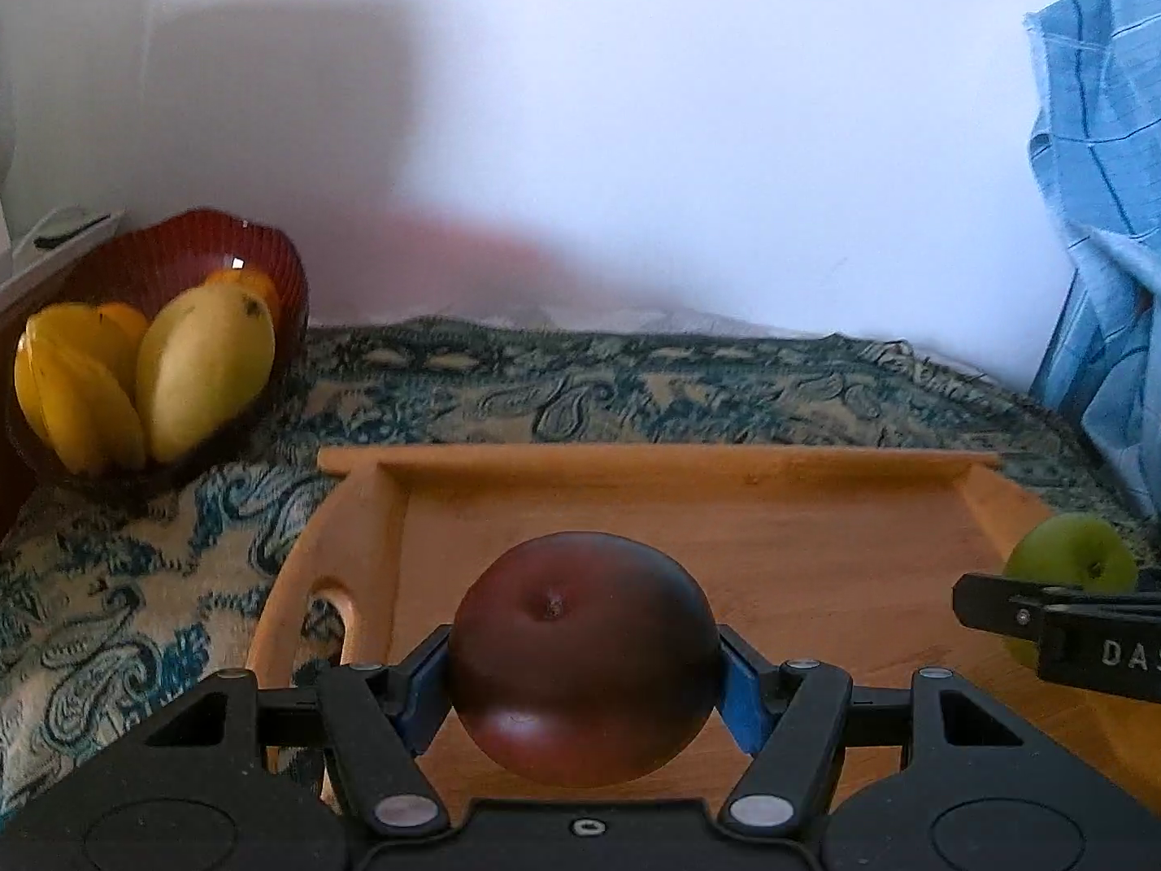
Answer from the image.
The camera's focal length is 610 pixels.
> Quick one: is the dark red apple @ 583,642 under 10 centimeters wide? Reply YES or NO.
YES
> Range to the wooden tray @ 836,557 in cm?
About 26 centimeters
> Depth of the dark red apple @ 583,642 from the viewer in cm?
About 11 centimeters
